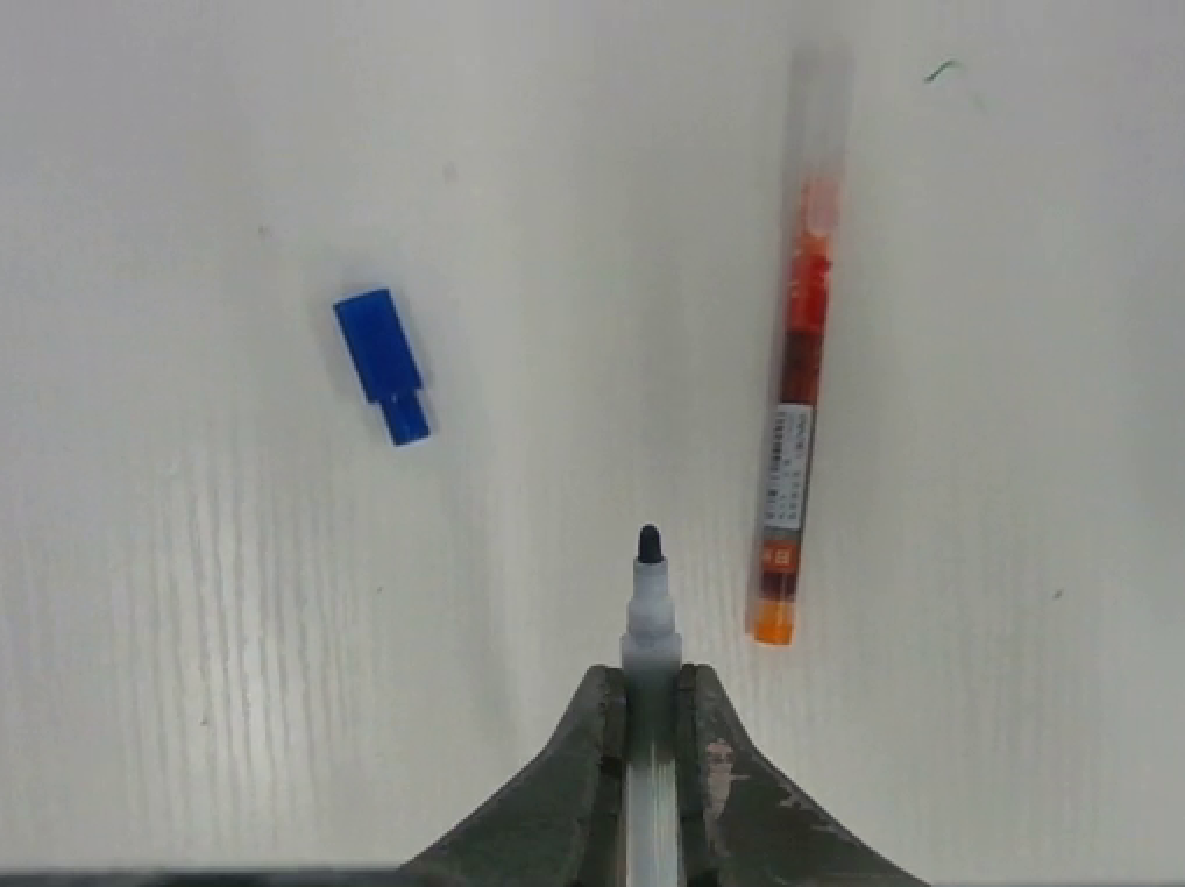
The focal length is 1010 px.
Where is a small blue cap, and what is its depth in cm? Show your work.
Location: (366, 315)
Endpoints: (360, 296), (411, 441)
Size in pixels = √((411 − 360)² + (441 − 296)²) = 154 px
Real size ≈ 3.3 cm
Distance = focal length × real size / size in pixels = 1010 × 3.3 / 154 = 21.6 cm
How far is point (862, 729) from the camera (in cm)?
25.9
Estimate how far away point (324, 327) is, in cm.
22.5
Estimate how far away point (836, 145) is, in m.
0.24
